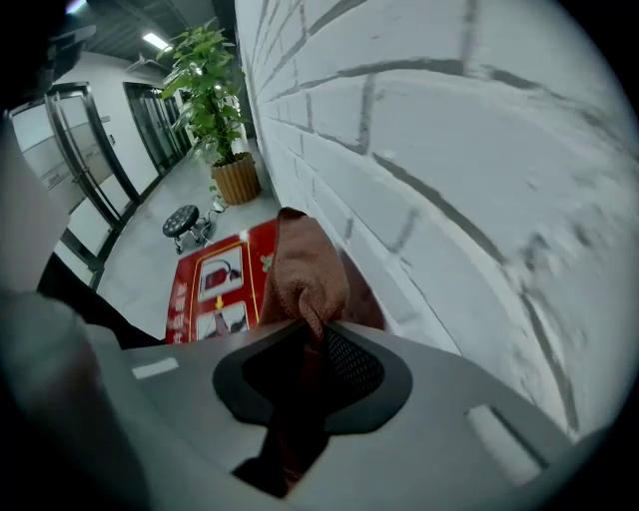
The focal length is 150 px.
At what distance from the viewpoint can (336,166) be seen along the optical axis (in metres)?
0.149

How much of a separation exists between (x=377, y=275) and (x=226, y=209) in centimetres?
143.1

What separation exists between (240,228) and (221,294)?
3.422 feet

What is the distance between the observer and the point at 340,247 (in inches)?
8.59

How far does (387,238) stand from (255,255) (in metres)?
0.135

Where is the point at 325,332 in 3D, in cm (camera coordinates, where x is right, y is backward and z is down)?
(0.4, -9.7, 5.6)

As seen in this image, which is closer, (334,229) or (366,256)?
(366,256)

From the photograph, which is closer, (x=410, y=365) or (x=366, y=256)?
(x=410, y=365)

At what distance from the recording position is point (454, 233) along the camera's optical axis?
60 mm

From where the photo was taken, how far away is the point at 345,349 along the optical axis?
7.8cm

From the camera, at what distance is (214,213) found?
1.172 m

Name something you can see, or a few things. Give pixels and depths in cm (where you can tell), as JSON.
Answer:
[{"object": "white brick wall", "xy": [448, 149]}, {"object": "reddish-brown cloth", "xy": [305, 272], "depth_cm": 11.3}, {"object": "red fire extinguisher box", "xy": [211, 289], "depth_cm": 13.7}]

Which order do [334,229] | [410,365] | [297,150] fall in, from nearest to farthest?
[410,365], [334,229], [297,150]

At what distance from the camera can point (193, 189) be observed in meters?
1.560

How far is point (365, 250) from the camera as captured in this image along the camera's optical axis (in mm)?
153

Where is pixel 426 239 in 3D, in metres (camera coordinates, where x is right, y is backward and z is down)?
(0.064, -0.078, -0.008)

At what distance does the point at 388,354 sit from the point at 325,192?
0.648 feet

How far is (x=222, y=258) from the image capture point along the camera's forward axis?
16.3 centimetres
